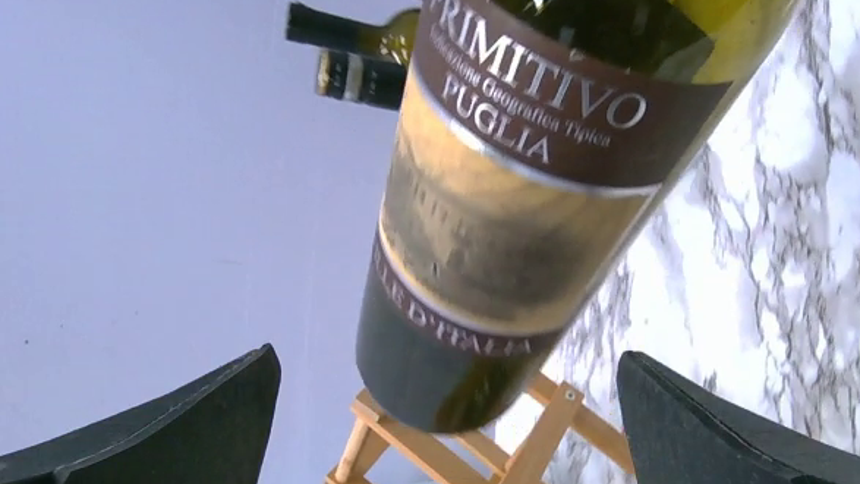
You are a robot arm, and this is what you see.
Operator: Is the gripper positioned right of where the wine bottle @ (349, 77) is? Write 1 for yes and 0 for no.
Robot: 1
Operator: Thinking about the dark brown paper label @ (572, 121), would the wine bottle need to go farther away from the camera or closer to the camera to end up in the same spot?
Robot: closer
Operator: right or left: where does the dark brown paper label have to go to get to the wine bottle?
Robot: left
